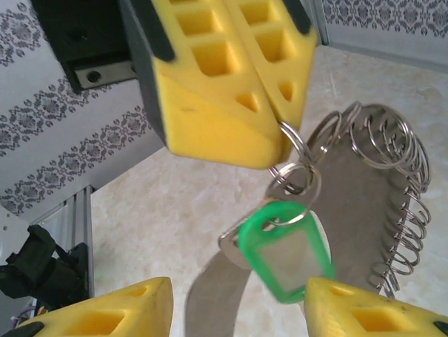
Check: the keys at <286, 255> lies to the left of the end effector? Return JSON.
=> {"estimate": false}
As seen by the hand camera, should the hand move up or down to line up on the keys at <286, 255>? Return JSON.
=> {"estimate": "up"}
